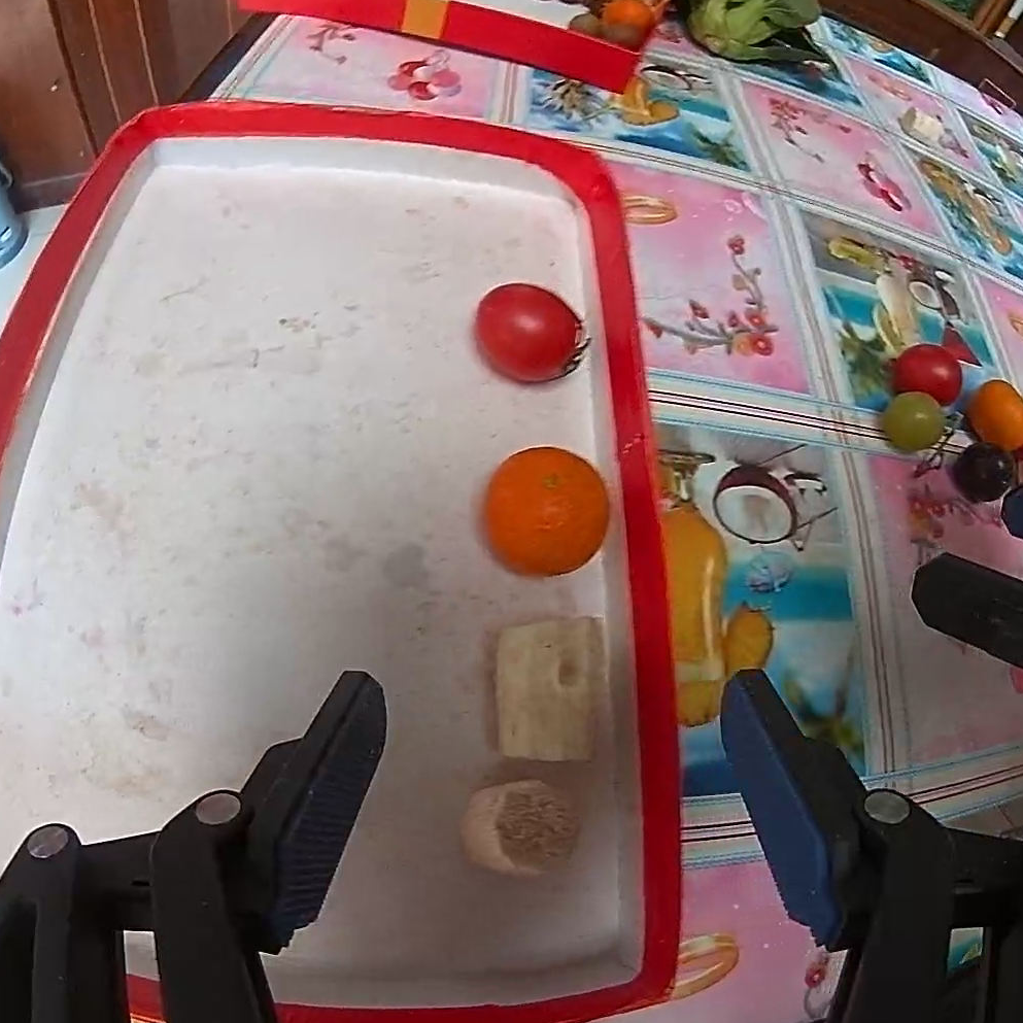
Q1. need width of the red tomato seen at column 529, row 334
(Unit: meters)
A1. 0.032 m

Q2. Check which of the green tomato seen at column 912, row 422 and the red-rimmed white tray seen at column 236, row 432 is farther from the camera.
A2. The green tomato

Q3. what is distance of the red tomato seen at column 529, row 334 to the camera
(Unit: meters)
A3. 0.190 m

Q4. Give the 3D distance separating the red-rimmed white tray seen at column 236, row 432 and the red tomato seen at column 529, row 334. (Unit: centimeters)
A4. 9.5 cm

